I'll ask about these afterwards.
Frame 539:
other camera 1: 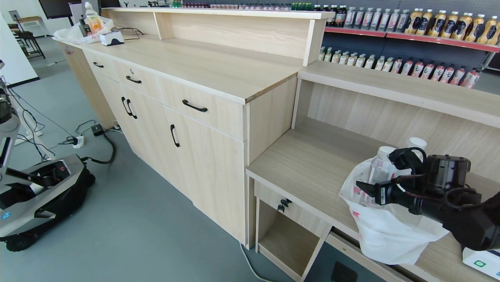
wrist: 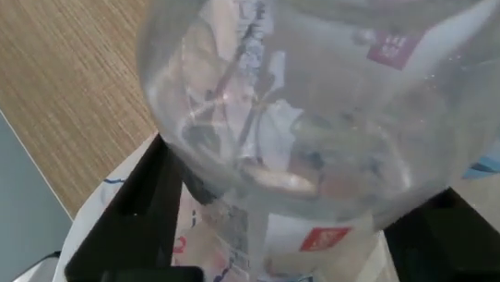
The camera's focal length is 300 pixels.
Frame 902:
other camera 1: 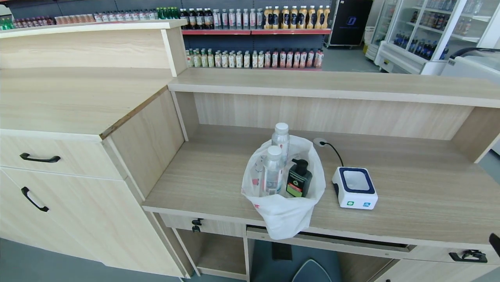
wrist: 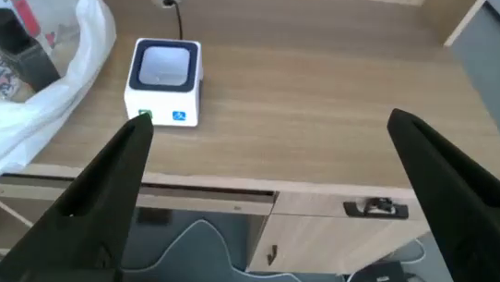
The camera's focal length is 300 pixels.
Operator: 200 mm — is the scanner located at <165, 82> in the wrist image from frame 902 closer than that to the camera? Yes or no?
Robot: no
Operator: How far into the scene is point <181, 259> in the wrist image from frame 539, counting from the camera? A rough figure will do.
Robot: It's 184 mm away.
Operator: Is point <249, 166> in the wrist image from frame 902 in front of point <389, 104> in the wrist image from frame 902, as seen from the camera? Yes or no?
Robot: yes
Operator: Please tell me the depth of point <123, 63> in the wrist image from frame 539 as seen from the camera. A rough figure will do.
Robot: 230 mm or so.
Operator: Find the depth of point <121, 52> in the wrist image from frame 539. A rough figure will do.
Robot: The depth is 233 mm.
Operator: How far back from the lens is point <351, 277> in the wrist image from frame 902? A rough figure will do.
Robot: Point <351, 277> in the wrist image from frame 902 sits about 1049 mm away.
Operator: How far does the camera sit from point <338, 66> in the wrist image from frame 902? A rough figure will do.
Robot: Maybe 559 mm.
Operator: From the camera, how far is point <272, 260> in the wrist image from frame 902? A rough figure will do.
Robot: It's roughly 874 mm from the lens.
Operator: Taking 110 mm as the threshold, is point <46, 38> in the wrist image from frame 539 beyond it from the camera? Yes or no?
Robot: yes
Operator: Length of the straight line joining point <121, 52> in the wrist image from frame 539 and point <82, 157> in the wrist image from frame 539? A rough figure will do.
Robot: It's about 86 mm.
